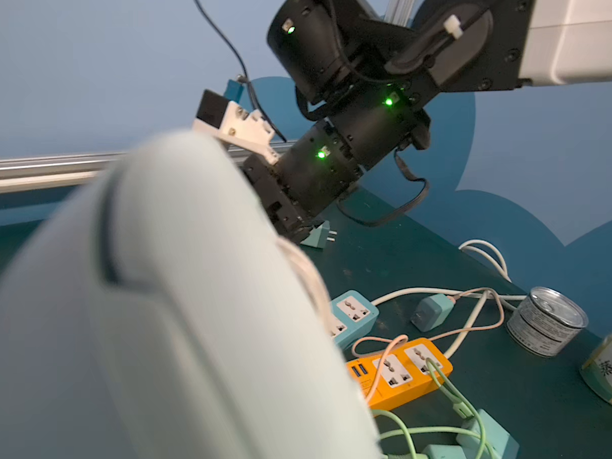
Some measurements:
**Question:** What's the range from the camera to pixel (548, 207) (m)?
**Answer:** 0.623 meters, roughly.

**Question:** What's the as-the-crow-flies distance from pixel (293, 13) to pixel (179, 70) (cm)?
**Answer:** Best guess: 35.1 centimeters.

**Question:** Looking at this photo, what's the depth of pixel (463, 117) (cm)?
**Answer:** Roughly 68.7 centimeters.

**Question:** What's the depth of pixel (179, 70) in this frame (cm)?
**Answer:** Close to 51.2 centimeters.

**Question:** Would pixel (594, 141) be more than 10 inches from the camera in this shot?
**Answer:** Yes

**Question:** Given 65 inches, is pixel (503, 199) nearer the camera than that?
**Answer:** Yes

